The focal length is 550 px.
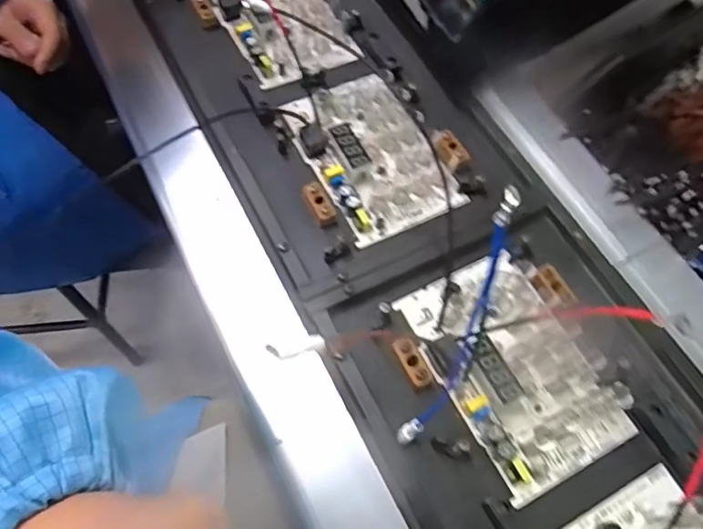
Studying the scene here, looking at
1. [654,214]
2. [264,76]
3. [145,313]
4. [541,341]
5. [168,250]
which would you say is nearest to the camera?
[541,341]

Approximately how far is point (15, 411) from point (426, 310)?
0.229m

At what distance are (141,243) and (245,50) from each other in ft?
1.079

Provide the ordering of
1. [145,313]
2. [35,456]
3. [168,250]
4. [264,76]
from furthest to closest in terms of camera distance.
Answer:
[145,313] → [168,250] → [264,76] → [35,456]

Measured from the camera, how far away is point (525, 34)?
0.457 meters

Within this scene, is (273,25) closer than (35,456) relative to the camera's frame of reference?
No

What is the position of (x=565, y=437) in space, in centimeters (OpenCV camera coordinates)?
(12.6, 10.1, 32.1)

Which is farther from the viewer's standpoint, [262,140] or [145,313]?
[145,313]

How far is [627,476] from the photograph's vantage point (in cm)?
31.6

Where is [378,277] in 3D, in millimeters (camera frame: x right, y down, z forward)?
(17, 9, 354)

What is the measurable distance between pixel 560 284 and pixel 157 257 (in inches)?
21.43

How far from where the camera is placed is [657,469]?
0.315 metres

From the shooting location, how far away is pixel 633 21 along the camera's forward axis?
47.7 centimetres

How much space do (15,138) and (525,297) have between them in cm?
53.5

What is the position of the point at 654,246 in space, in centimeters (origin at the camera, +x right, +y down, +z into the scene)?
(20.8, -1.2, 37.7)

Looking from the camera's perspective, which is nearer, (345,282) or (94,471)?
(94,471)

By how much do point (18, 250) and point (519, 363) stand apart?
1.864 ft

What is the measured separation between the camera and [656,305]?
36.4cm

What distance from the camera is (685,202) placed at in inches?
14.84

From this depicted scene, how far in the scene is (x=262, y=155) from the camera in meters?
0.399

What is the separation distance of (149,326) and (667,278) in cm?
99.4

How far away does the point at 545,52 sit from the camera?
463mm

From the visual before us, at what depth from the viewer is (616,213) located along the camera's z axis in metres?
0.395
